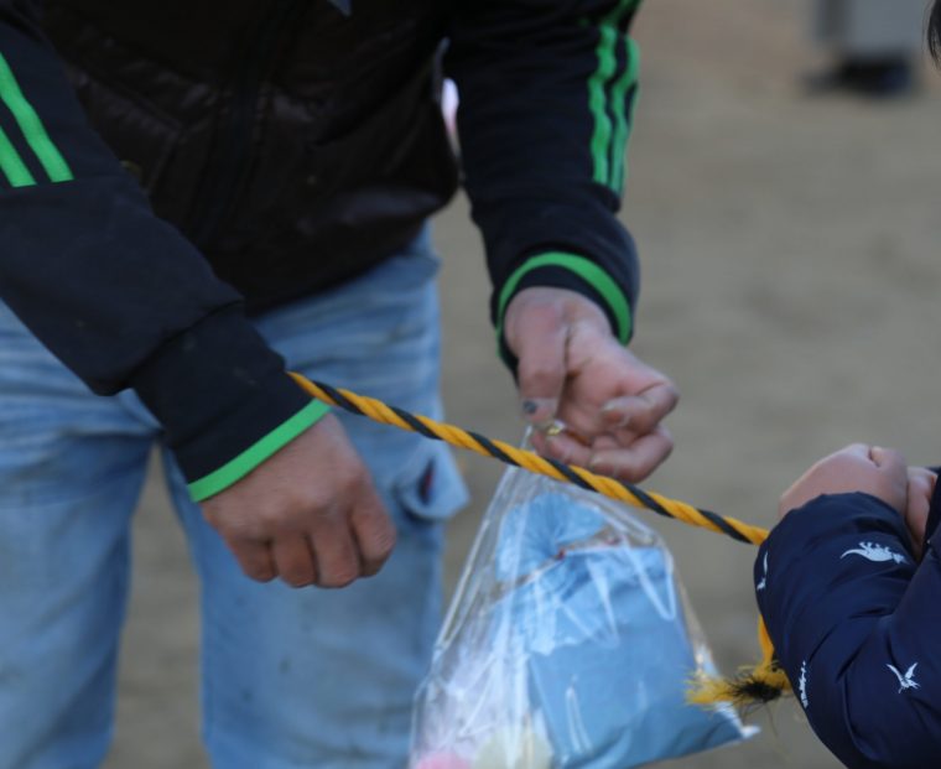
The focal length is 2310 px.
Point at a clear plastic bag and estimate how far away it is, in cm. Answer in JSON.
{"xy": [566, 644], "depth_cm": 129.3}
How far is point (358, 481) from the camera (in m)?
1.18
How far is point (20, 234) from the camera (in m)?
1.16
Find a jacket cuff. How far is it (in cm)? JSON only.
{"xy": [223, 401], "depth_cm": 115.6}
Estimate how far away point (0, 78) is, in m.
1.17
